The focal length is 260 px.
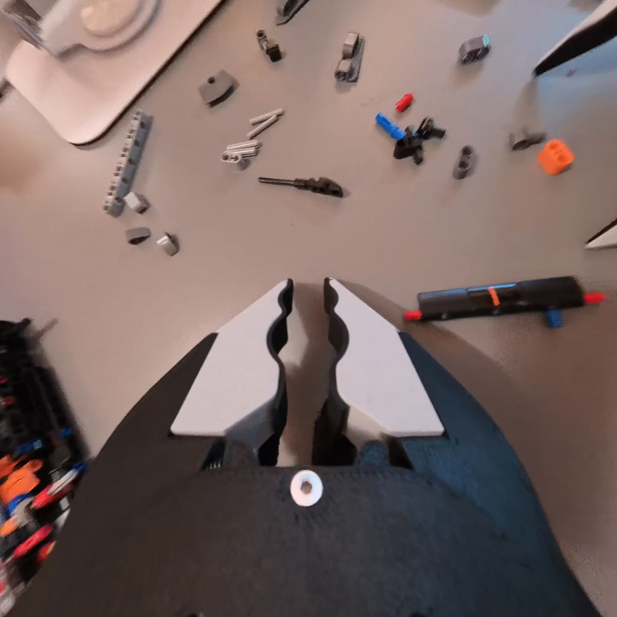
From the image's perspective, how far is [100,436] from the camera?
16.7cm

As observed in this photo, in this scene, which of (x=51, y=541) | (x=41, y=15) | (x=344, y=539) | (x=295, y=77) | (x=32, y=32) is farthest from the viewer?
(x=41, y=15)

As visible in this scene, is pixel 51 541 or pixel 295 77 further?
pixel 295 77

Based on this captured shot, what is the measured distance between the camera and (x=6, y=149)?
0.783 feet

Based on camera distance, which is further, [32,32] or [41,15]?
[41,15]

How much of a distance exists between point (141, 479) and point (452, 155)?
0.200 metres

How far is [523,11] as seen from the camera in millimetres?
158

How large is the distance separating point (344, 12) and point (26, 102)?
0.979 ft

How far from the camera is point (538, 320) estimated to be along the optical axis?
130 millimetres

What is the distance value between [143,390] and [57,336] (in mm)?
86

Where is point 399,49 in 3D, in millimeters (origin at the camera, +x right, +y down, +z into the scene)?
(60, -172, 172)

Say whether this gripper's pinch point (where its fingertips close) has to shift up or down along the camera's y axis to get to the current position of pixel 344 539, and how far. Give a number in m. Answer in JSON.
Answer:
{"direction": "down", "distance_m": 0.054}

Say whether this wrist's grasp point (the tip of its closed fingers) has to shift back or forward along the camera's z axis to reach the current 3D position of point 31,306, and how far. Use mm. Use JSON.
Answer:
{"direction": "forward", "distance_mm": 47}

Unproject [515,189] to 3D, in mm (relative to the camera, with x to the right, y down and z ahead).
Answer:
(114, -65, 142)

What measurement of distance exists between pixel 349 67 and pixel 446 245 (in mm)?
135

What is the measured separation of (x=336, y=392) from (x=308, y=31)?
256mm

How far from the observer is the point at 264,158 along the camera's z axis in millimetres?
179

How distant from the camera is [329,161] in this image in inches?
6.64

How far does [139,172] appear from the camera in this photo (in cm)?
20.1

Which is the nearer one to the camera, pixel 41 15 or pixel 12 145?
pixel 12 145

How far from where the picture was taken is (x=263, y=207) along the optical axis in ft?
0.568

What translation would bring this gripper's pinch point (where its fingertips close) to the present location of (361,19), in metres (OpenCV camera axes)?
(0.037, -0.188, 0.031)

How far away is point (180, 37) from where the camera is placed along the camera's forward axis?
0.212 m

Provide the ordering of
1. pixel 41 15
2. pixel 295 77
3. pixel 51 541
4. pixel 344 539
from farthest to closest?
pixel 41 15, pixel 295 77, pixel 51 541, pixel 344 539

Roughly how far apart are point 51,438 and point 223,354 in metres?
0.167

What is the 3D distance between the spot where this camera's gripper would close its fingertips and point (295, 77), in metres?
0.154

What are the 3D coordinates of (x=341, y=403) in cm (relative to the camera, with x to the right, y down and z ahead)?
(0.9, 2.6, 6.9)
